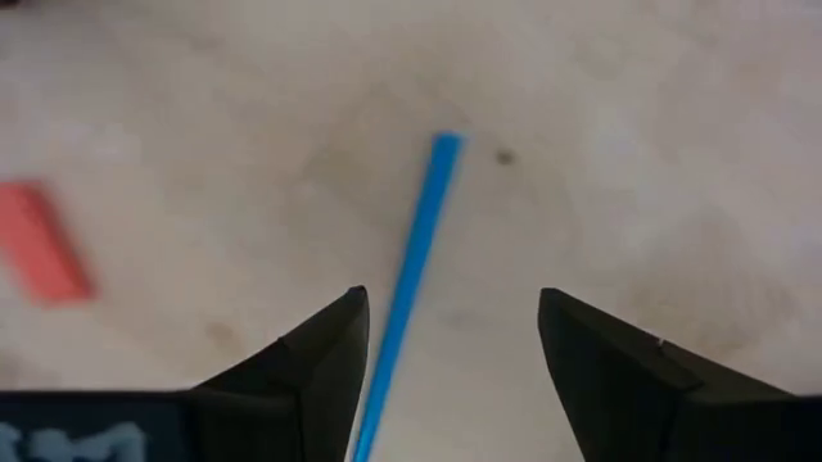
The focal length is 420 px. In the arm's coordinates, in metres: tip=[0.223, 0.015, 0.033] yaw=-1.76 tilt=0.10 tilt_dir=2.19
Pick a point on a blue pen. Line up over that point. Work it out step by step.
Blue pen: at (446, 148)
Where the gripper would land: (450, 235)
Gap right in the image ≈ -0.003 m
Gap up in the image ≈ 0.031 m
Image right, in the arm's axes = (cos(yaw), sin(yaw)) = (cos(-1.76), sin(-1.76)) = (-0.188, -0.982)
Image up, in the arm's axes = (-sin(yaw), cos(yaw)) = (0.982, -0.188)
Move = gap right × image right + gap up × image up = -0.003 × (-0.188, -0.982) + 0.031 × (0.982, -0.188) = (0.031, -0.003) m
Goal = tip + move = (0.223, 0.015) + (0.031, -0.003) = (0.254, 0.012) m
Distance to move = √(0.031² + (-0.003)²) = 0.031 m
Already lined up (within 0.02 m)? 0.031 ≥ 0.02, so no
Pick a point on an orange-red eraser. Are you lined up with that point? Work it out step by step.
Orange-red eraser: at (41, 256)
Where the gripper would land: (450, 235)
Gap right in the image ≈ -0.147 m
Gap up in the image ≈ -0.008 m
Image right, in the arm's axes = (cos(yaw), sin(yaw)) = (cos(-1.76), sin(-1.76)) = (-0.188, -0.982)
Image up, in the arm's axes = (-sin(yaw), cos(yaw)) = (0.982, -0.188)
Move = gap right × image right + gap up × image up = -0.147 × (-0.188, -0.982) + (-0.008) × (0.982, -0.188) = (0.020, 0.146) m
Goal = tip + move = (0.223, 0.015) + (0.020, 0.146) = (0.243, 0.161) m
Distance to move = √(0.020² + 0.146²) = 0.147 m
Lined up (within 0.02 m)? 0.147 ≥ 0.02, so no
